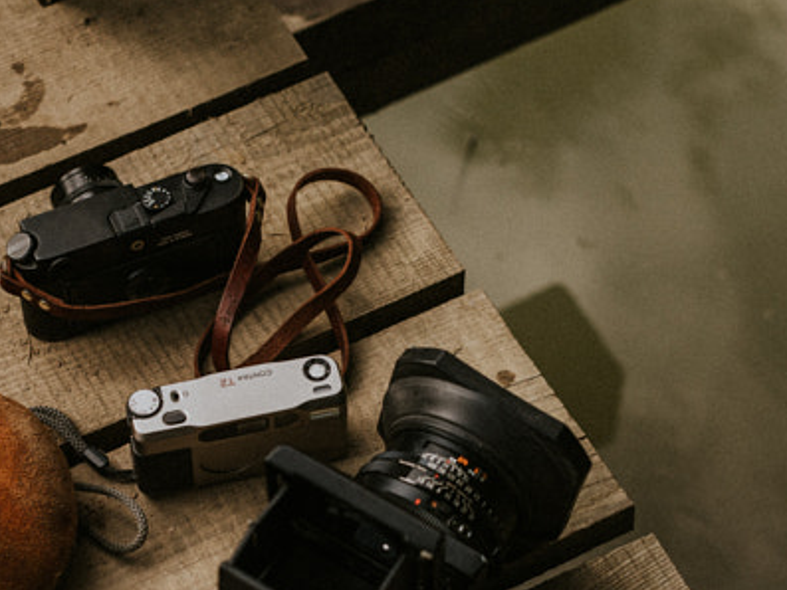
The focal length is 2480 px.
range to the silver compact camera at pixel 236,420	115.1 centimeters
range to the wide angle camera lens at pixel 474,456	108.8 centimeters
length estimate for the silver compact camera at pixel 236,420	10.3 centimeters
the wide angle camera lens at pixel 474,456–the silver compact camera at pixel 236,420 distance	12.4 centimeters
